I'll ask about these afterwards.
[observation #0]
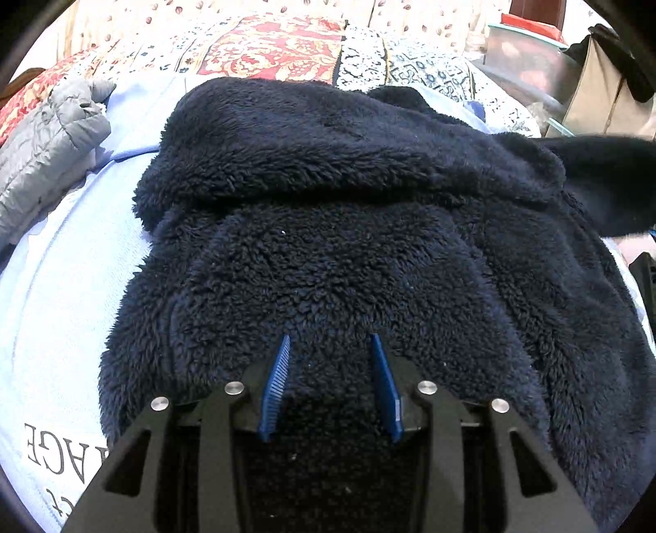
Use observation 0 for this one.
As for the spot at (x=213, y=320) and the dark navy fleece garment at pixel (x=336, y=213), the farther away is the dark navy fleece garment at pixel (x=336, y=213).
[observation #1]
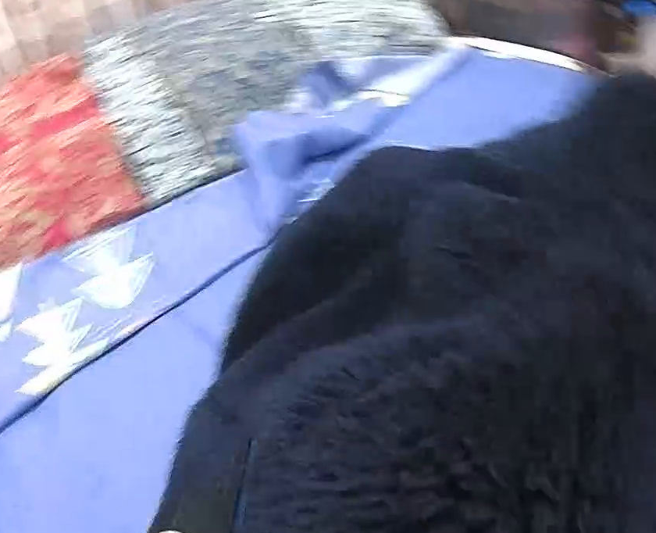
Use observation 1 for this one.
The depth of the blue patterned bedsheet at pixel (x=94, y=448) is 31.9 cm.
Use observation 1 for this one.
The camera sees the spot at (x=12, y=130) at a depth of 52.0 cm.
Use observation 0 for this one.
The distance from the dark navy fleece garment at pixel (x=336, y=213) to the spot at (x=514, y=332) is 11.8 cm.
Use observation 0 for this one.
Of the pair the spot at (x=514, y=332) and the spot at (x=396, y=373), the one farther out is the spot at (x=514, y=332).
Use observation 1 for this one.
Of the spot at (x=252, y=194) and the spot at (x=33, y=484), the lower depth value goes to the spot at (x=33, y=484).
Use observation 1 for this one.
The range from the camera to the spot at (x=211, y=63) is 60.0 cm.
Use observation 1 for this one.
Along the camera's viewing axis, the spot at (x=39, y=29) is 96.8 cm out.
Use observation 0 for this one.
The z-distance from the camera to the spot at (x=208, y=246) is 11.3 cm.
